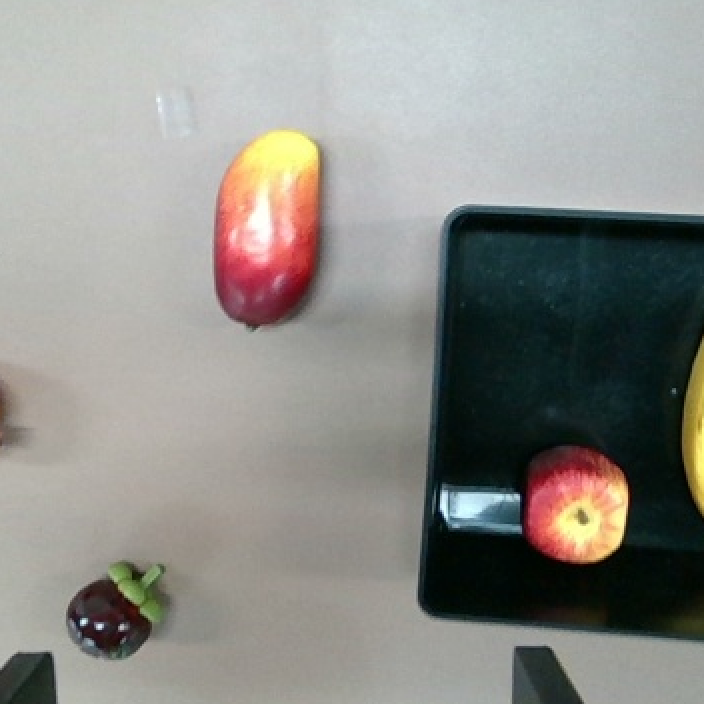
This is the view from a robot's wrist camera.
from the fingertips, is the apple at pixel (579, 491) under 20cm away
No
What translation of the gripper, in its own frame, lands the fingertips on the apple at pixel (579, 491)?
Go 157mm to the right, 36mm down and 309mm forward.
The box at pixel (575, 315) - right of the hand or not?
Yes
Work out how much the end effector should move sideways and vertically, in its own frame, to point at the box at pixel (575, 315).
The in-plane displacement from the gripper axis to the box at pixel (575, 315) amounts to 165mm to the right and 71mm up.
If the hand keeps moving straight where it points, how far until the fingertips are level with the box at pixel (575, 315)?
Roughly 351mm ahead of the tips.
